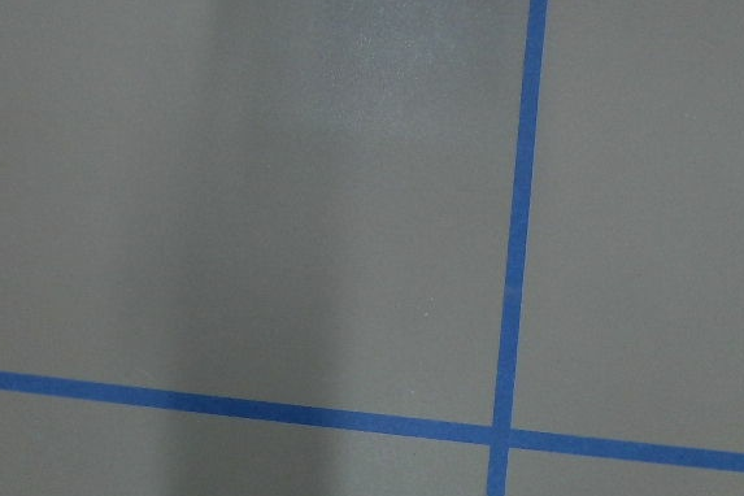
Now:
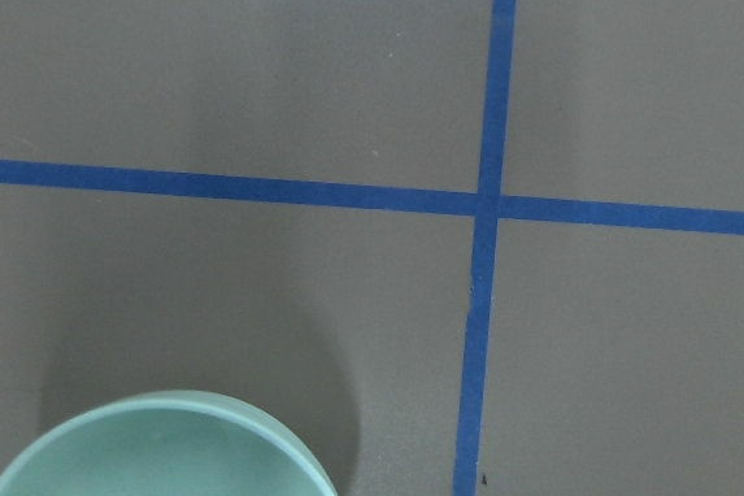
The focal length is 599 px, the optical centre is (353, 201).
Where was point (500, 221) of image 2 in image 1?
[510, 450]
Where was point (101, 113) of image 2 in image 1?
[204, 353]
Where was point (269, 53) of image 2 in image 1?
[333, 311]
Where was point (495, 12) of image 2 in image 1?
[507, 285]
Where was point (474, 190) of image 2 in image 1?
[490, 424]
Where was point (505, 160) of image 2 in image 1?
[515, 401]
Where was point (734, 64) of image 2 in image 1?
[695, 330]
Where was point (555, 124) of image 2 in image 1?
[553, 373]
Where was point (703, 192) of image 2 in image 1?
[673, 432]
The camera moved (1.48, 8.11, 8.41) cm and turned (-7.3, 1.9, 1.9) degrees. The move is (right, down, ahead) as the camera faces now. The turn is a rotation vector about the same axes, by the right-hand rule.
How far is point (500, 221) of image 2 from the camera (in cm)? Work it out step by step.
Same point in image 1: (510, 450)
Lens distortion: small
With the camera's turn undone = (510, 450) rotated by (7.3, -1.9, -1.9) degrees = (489, 358)
Disparity in y = 358 - 221 = 137 px
Pixels from centre = 358 - 201 = 157 px
Depth = (focal length * move down - pixels from centre * move ahead) / disparity = (599 * 8.11 - 157 * 8.41) / 137 = (4857.89 - 1320.37) / 137 = 3537.52 / 137 = 25.8 cm
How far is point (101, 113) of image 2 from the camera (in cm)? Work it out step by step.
Same point in image 1: (204, 353)
Lens distortion: small
With the camera's turn undone = (204, 353) rotated by (7.3, -1.9, -1.9) degrees = (190, 280)
Disparity in y = 280 - 113 = 167 px
Pixels from centre = 280 - 201 = 79 px
Depth = (focal length * move down - pixels from centre * move ahead) / disparity = (599 * 8.11 - 79 * 8.41) / 167 = (4857.89 - 664.39) / 167 = 4193.5 / 167 = 25.1 cm
